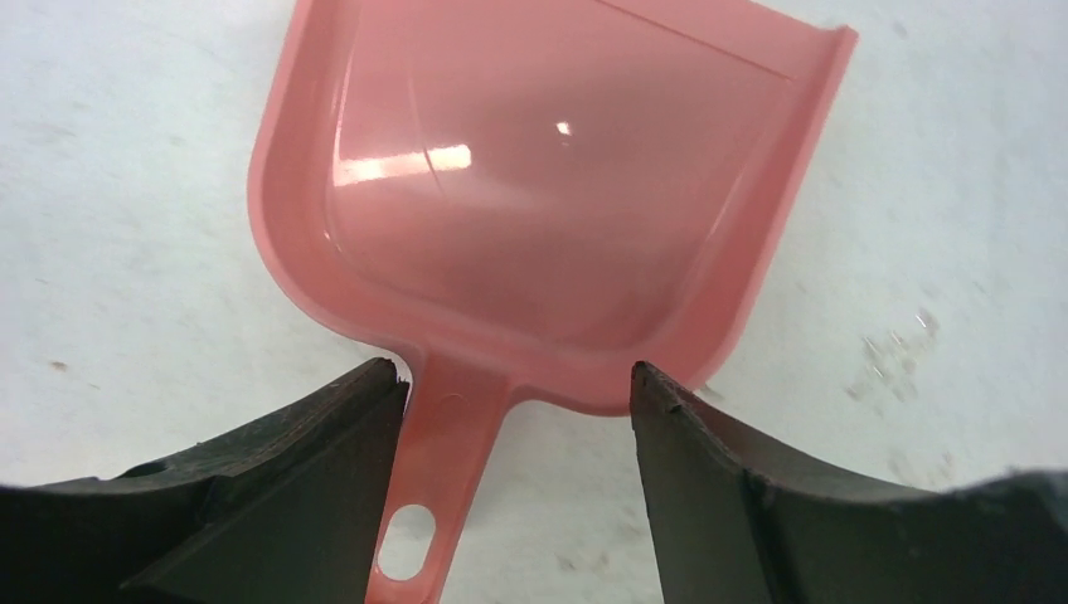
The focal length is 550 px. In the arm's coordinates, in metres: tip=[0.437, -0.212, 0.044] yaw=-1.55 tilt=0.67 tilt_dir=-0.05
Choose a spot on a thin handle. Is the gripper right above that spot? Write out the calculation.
Thin handle: pixel (457, 405)
Going straight down, the gripper lands at: (511, 347)
Gap right in the picture ≈ -0.016 m
Gap up in the picture ≈ -0.015 m
Picture right, in the arm's axes = (cos(yaw), sin(yaw)) = (cos(-1.55), sin(-1.55)) = (0.021, -1.000)
Picture up, in the arm's axes = (-sin(yaw), cos(yaw)) = (1.000, 0.021)
Move = gap right · picture right + gap up · picture up = -0.016 · (0.021, -1.000) + (-0.015) · (1.000, 0.021) = (-0.015, 0.016) m
New position = tip + move = (0.437, -0.212) + (-0.015, 0.016) = (0.422, -0.196) m
Length of the move = √((-0.015)² + 0.016²) = 0.022 m
Lined up (within 0.02 m)? 0.022 ≥ 0.02, so no
